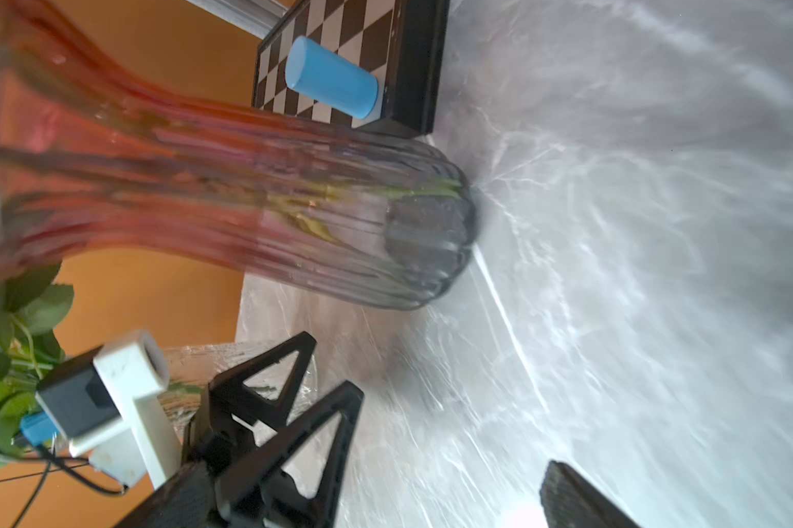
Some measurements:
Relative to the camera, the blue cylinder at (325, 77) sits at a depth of 221 millimeters.
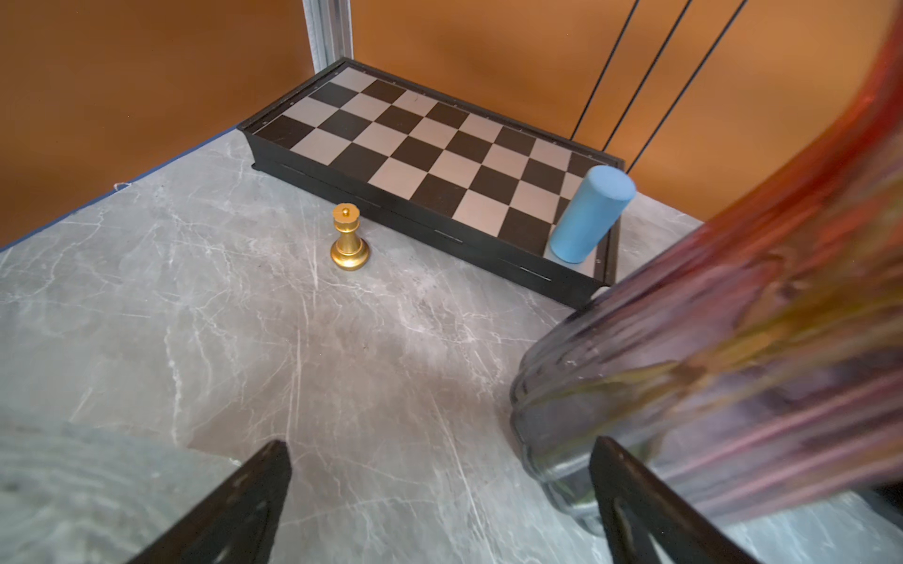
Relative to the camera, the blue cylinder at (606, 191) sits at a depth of 183 millimeters.
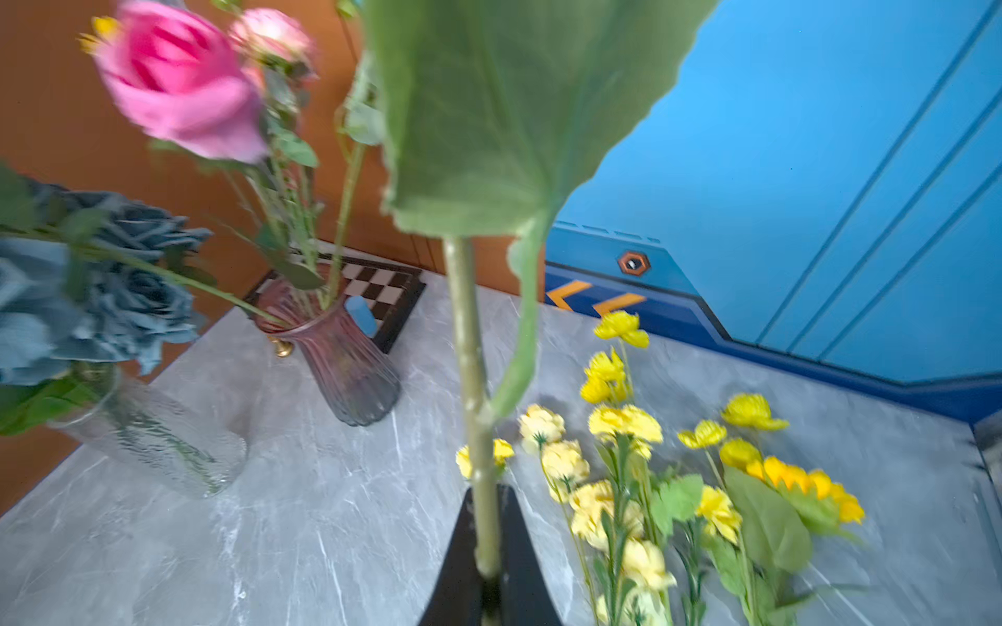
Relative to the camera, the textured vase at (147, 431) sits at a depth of 386 millimeters.
